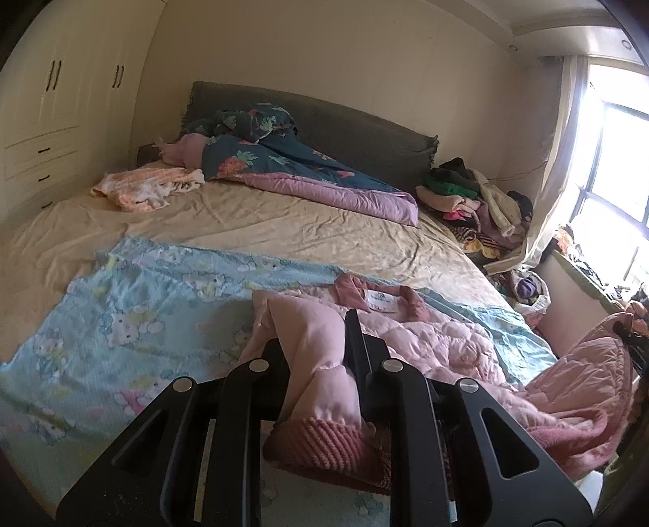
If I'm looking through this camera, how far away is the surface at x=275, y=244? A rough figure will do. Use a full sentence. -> Looking through the camera, the surface at x=275, y=244 is about 0.7 metres away.
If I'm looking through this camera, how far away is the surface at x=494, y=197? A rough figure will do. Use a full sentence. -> Looking through the camera, the surface at x=494, y=197 is about 1.6 metres away.
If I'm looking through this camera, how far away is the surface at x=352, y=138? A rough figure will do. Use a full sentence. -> Looking through the camera, the surface at x=352, y=138 is about 1.8 metres away.
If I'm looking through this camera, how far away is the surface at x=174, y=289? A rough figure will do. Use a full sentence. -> Looking through the camera, the surface at x=174, y=289 is about 0.4 metres away.
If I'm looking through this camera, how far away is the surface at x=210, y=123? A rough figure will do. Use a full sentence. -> Looking through the camera, the surface at x=210, y=123 is about 1.3 metres away.
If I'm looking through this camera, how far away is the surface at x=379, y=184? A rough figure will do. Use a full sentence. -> Looking through the camera, the surface at x=379, y=184 is about 1.4 metres away.
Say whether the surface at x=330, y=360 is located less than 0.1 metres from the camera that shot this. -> Yes
